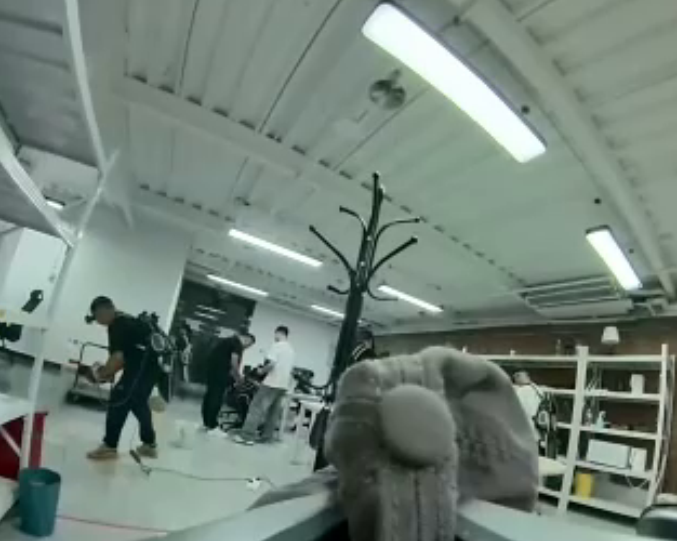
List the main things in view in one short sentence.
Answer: There are several people, a black coat rack, white shelves, ceiling lights, a bin and a grey padded object in the foreground.
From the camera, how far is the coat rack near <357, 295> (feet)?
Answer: 3.3
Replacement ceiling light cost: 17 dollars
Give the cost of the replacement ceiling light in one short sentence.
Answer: The replacement ceiling light costs 17 dollars.
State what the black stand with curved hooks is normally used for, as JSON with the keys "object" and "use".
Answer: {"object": "black stand with curved hooks", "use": "hanging coats, hats and bags"}
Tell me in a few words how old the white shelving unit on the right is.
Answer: Can't tell from the photo.
